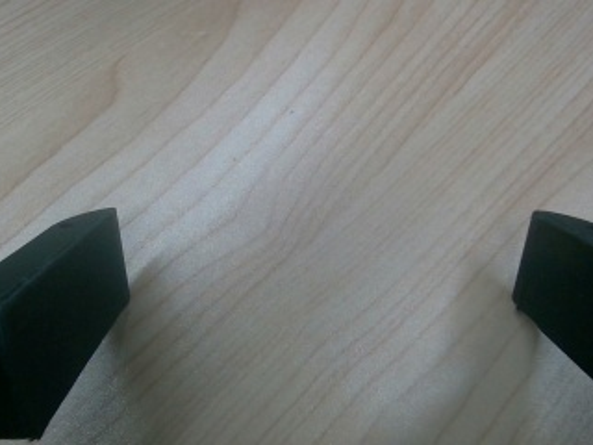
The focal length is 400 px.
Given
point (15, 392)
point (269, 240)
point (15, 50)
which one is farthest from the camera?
point (15, 50)

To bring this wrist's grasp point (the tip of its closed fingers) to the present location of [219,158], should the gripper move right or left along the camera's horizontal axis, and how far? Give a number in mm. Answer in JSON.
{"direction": "left", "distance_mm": 29}

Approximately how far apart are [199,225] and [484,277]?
0.074 m

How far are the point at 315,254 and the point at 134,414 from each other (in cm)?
5.5

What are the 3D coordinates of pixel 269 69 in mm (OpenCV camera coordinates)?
(-9, -49, 128)

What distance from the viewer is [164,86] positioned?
0.125 m

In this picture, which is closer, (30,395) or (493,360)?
(30,395)

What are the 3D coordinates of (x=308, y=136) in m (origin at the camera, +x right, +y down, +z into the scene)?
(0.003, -0.025, 0.118)

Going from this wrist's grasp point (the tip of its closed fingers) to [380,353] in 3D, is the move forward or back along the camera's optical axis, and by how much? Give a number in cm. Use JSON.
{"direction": "back", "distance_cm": 2.0}

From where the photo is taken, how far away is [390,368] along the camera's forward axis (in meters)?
0.092

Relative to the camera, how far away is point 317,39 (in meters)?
0.134

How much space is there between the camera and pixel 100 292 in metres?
0.077

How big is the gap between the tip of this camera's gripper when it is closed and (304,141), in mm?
31

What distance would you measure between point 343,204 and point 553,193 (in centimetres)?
5.8

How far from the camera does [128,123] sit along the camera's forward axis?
118mm

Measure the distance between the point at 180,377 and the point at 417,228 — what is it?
0.069 metres

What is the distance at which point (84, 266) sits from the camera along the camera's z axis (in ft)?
0.235

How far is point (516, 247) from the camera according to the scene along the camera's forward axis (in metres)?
0.105

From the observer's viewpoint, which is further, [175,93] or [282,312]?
[175,93]

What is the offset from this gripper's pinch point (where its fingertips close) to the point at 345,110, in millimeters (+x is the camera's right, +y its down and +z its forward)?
(7, -40, 9)

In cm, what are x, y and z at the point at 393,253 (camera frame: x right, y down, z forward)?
(2.5, 0.8, 10.3)

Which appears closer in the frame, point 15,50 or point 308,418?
point 308,418

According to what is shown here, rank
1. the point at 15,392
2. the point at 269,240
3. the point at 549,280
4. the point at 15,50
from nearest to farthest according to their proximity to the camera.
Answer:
the point at 15,392 < the point at 549,280 < the point at 269,240 < the point at 15,50

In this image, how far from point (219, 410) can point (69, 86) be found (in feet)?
0.351

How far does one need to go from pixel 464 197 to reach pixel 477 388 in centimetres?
4.9

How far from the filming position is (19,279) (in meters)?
0.059

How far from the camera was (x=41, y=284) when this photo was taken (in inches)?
2.39
